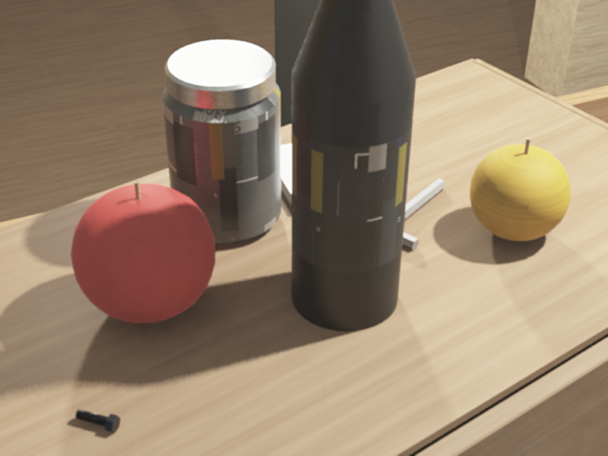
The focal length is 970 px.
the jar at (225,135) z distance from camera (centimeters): 53.7
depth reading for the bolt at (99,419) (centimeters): 46.3
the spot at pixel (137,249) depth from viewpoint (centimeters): 48.4
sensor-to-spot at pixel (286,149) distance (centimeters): 66.2
